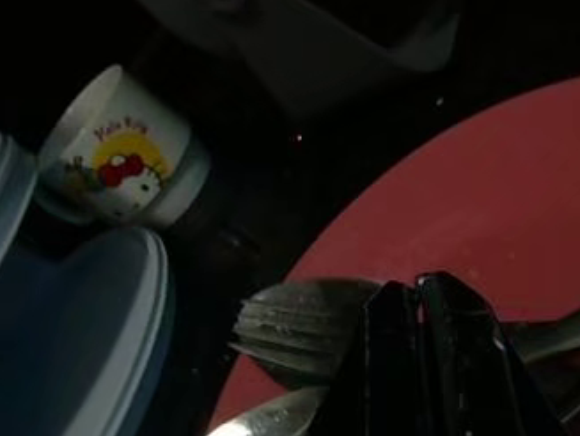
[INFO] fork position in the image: (298, 323)
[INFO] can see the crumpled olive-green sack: False.
